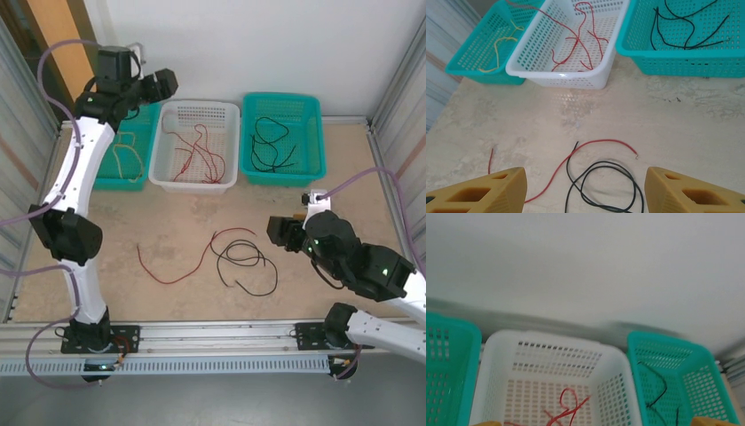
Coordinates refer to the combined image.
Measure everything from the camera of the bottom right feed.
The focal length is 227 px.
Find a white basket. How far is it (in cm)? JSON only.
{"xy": [554, 360], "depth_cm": 44.8}
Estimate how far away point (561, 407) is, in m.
0.454
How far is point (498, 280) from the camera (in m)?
0.401
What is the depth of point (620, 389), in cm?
44.0
